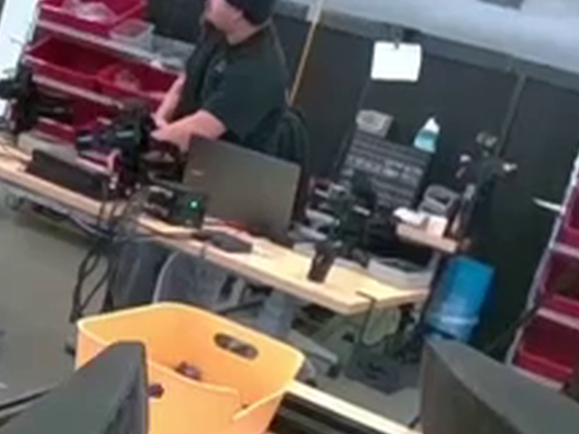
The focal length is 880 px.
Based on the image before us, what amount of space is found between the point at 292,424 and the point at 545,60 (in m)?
4.585

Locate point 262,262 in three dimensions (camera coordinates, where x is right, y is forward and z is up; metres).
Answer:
(-0.070, 2.099, -0.111)

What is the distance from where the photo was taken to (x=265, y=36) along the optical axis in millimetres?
2494

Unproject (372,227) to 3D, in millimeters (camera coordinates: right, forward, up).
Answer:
(254, 2776, -35)

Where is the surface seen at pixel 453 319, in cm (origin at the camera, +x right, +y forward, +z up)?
(78.0, 428.4, -49.6)

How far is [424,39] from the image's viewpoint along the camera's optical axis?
16.885 feet

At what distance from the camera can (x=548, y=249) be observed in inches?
181.09

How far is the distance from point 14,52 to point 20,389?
114.16 inches

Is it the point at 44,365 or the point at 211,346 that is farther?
the point at 44,365

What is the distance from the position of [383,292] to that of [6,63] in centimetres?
370.3

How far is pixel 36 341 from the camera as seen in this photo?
3325 mm

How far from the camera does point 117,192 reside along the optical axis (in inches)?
92.80

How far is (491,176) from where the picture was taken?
4812 mm

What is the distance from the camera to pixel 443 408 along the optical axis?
10.0 centimetres

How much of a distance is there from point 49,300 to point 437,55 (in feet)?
8.438

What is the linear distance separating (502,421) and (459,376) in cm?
1.1

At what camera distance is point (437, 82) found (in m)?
4.982

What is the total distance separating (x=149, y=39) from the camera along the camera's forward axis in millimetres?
5114

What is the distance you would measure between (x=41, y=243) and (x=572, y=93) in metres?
2.991
